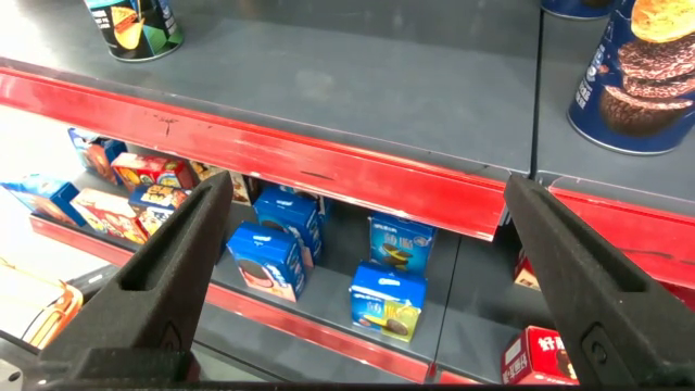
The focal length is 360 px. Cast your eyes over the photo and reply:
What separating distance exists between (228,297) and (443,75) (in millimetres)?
521

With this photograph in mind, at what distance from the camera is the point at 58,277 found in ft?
3.55

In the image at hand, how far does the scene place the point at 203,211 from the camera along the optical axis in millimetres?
99

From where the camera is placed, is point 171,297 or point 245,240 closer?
point 171,297

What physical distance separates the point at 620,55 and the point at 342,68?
0.19 metres

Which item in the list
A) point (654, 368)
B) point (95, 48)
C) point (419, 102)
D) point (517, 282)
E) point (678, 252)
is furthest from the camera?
point (517, 282)

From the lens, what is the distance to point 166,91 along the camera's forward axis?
11.57 inches

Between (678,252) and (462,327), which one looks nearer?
(678,252)

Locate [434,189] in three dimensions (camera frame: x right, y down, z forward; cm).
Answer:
(6.0, -0.3, 23.7)

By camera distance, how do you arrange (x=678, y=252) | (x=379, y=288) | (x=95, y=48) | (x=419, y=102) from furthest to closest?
(x=379, y=288) → (x=95, y=48) → (x=419, y=102) → (x=678, y=252)

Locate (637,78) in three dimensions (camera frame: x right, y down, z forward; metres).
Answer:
(0.158, -0.062, 0.191)

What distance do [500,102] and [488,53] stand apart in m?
0.07

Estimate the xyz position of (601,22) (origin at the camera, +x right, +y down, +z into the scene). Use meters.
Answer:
(0.235, -0.156, 0.325)

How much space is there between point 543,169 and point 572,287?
0.503 ft

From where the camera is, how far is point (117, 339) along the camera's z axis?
65 millimetres

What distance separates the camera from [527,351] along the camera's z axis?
1.452 feet

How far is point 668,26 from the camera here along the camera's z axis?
17.0 centimetres

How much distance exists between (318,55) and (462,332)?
46.3cm

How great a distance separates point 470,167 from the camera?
228 mm

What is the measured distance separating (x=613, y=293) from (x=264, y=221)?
528 mm

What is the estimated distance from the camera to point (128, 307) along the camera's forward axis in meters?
0.07

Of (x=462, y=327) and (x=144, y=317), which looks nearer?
(x=144, y=317)

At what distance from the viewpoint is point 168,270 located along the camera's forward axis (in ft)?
0.26
